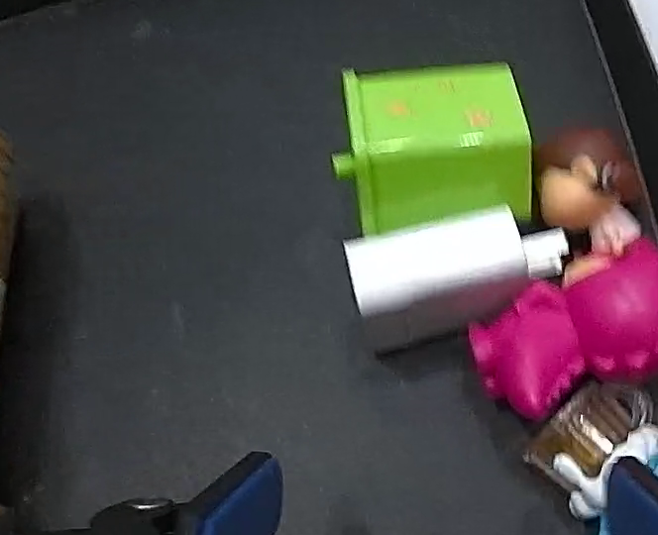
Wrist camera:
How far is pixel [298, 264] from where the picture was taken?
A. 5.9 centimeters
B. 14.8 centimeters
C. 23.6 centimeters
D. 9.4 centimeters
C
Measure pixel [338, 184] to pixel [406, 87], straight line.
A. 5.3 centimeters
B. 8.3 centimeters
A
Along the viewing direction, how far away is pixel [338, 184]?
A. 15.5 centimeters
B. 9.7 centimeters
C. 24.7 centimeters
C
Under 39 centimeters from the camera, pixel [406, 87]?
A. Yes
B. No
A
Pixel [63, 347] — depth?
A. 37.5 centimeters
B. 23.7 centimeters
B
